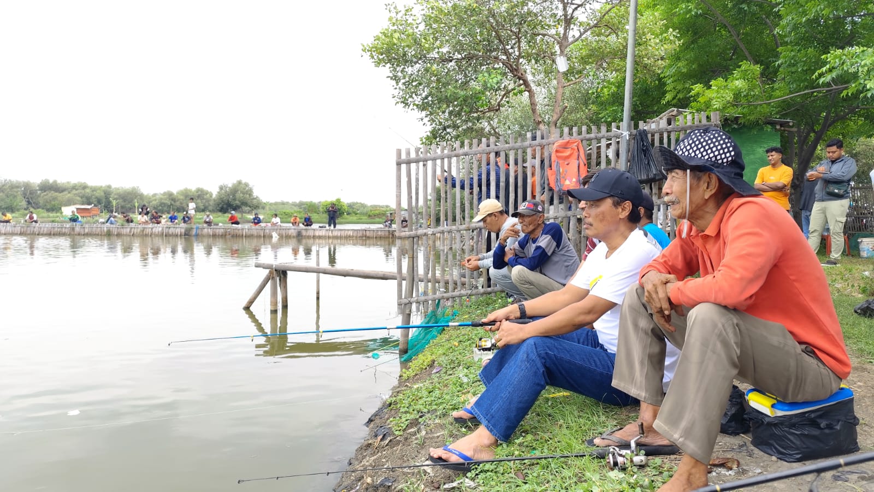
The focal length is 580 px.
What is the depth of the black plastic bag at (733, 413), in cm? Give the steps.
Opposite edges: (736, 385), (729, 435)
Physical size ~ 24.8 cm
Apparent size = sqrt((736 - 729)**2 + (435 - 385)**2) = 50 px
Depth = focal length * physical size / apparent size = 580 * 24.8 / 50 = 287.7 cm
